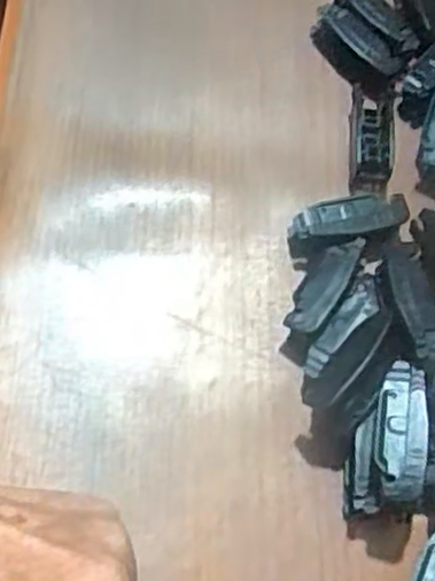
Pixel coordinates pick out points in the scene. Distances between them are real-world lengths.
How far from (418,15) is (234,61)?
3.70 inches

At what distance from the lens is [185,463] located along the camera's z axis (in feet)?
0.980

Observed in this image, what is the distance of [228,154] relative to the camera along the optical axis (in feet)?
1.166

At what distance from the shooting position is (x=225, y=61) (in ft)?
1.247

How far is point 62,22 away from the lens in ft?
1.247

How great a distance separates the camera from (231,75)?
1.237ft

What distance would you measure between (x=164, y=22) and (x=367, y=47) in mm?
101

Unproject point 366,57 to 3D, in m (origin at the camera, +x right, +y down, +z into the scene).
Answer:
(0.071, -0.110, 0.368)

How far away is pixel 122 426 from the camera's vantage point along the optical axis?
30.2 cm

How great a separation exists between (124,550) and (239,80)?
22.7cm

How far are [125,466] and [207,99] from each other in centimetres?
17.1

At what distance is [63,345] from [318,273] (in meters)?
0.103

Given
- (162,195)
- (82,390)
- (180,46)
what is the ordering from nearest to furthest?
(82,390), (162,195), (180,46)

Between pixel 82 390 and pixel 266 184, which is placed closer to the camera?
pixel 82 390

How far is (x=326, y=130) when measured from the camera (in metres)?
0.366

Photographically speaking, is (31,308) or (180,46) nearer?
(31,308)

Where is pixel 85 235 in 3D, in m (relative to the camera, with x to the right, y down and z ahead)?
(-0.054, -0.023, 0.333)

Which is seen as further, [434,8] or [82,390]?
[434,8]

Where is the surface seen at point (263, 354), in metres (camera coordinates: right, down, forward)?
(0.018, 0.024, 0.319)

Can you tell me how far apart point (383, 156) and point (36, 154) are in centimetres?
15.3

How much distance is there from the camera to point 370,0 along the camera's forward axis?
1.241ft

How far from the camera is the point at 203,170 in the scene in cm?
35.0

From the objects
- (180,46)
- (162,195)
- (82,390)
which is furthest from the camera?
(180,46)
